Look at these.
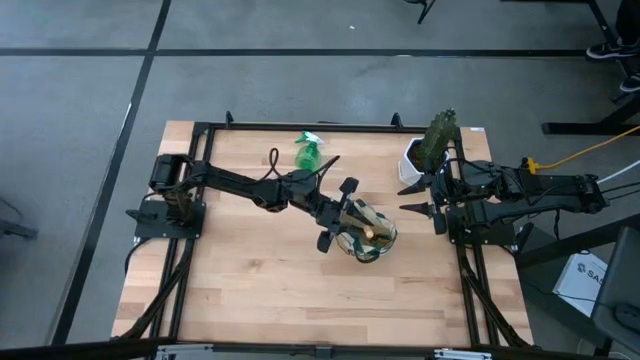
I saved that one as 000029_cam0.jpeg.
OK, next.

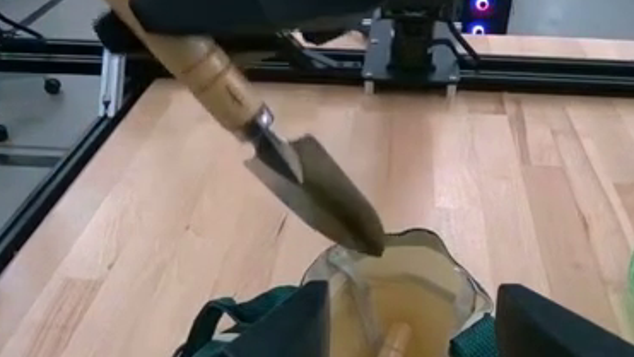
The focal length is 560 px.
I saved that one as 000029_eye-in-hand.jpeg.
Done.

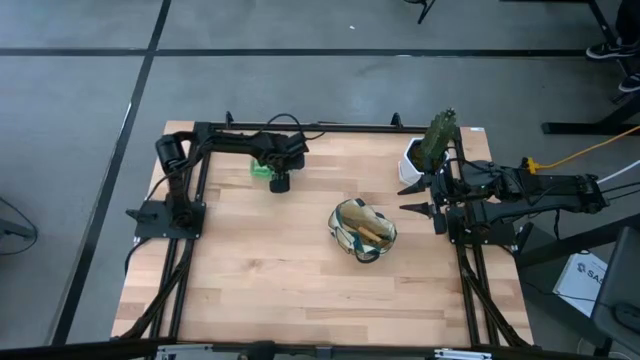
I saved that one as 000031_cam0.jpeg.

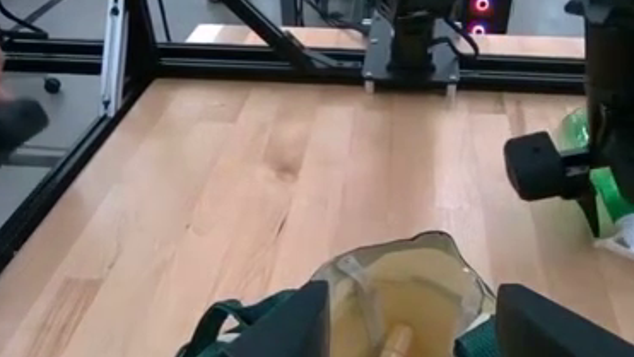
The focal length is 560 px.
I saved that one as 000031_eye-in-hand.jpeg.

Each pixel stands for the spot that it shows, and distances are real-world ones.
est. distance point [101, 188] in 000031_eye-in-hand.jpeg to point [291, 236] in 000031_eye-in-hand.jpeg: 8.2 inches.
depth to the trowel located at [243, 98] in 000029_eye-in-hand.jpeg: 7.0 inches.
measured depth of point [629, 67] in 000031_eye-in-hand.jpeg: 14.4 inches.
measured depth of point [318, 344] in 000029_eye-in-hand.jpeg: 3.5 inches.
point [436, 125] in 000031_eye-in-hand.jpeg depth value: 25.6 inches.
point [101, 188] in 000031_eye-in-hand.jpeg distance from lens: 22.8 inches.
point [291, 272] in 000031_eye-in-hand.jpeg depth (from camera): 18.6 inches.
